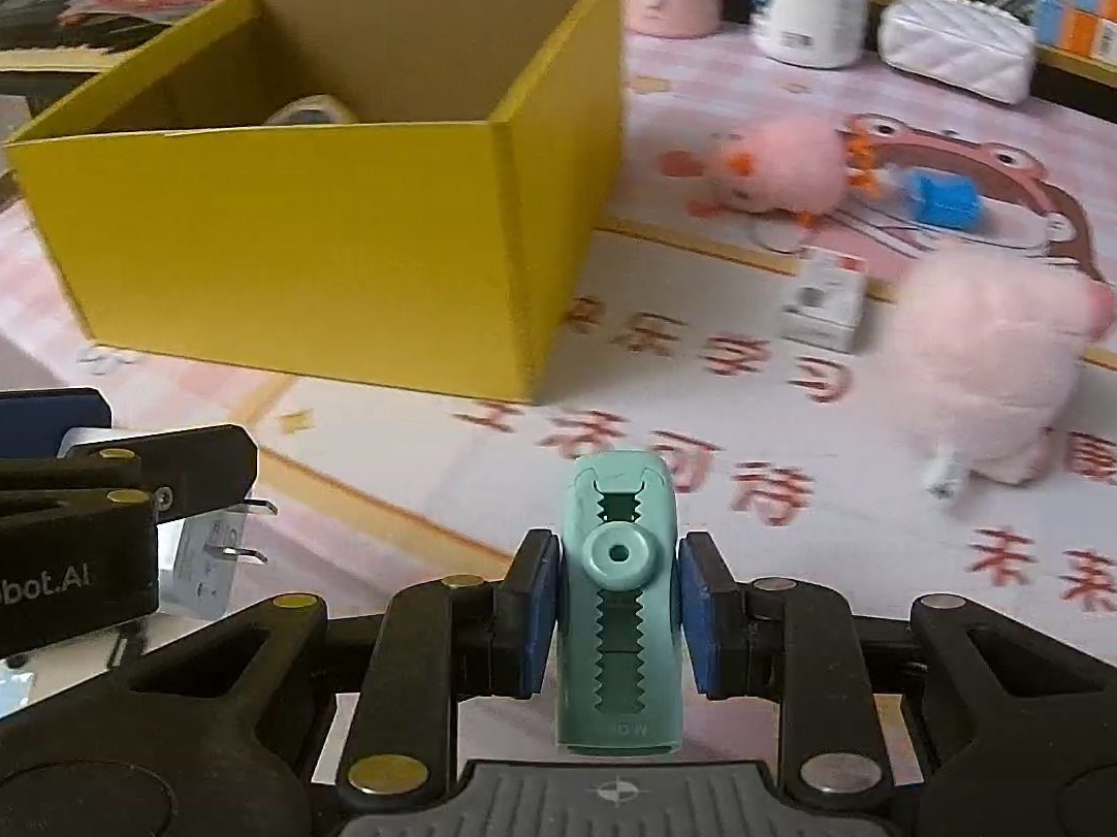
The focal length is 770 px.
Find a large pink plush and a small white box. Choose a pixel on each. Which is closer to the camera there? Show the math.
Large pink plush: pixel (992, 363), depth ~ 23.3 cm
Small white box: pixel (827, 301), depth ~ 32.4 cm
Compare the depths: 23.3 < 32.4
Closer: large pink plush
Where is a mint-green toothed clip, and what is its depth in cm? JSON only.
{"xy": [620, 601], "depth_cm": 13.3}
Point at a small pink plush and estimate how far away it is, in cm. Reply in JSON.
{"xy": [780, 162], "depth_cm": 37.3}
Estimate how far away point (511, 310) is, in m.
0.27
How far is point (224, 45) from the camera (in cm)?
38.9
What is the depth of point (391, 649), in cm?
7.7
